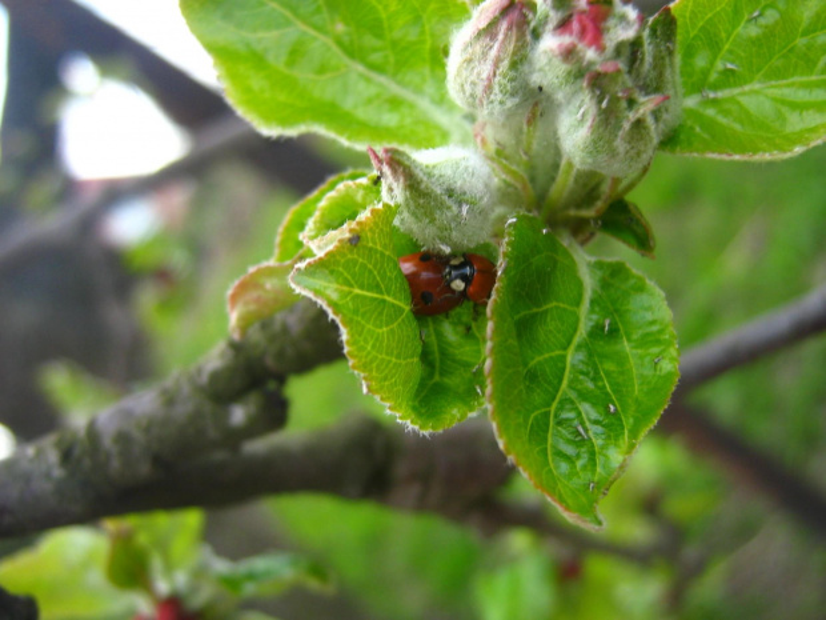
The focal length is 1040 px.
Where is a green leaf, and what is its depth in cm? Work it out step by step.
Pixel: (574, 366)
Endpoints: (534, 219), (590, 526)
Size in the image = sqrt((590 - 534)**2 + (526 - 219)**2) = 312 px
Physical size ~ 2.3 cm
Distance = focal length * physical size / size in the image = 1040 * 2.3 / 312 = 7.7 cm
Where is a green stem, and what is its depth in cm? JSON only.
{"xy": [558, 188], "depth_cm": 8.2}
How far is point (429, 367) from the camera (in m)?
0.08
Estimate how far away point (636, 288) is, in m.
0.08
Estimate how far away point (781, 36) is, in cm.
8.1
